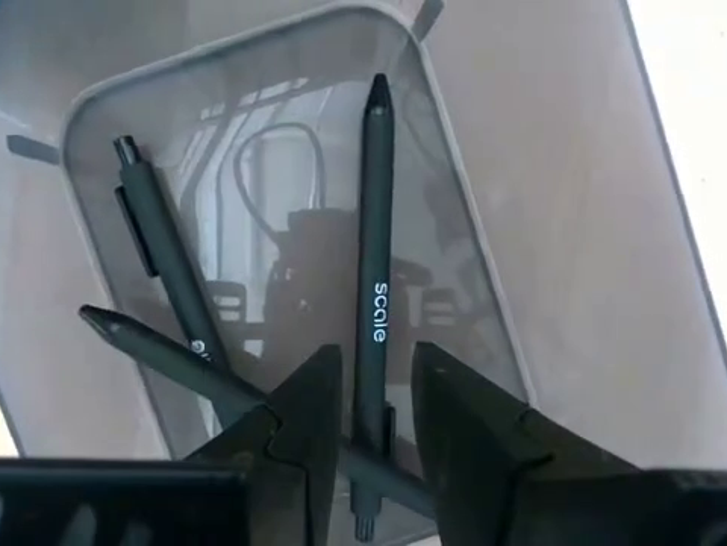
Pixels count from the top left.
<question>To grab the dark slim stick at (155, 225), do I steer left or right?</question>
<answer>left</answer>
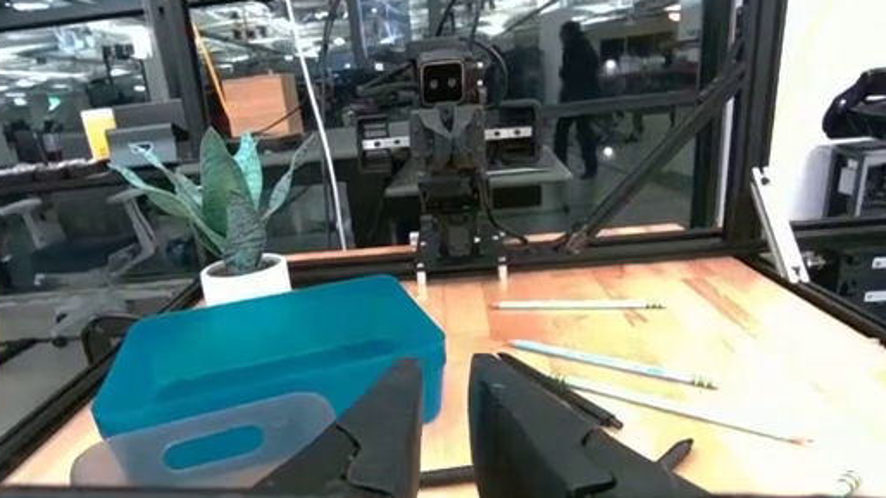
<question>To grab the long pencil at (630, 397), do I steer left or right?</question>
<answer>right</answer>
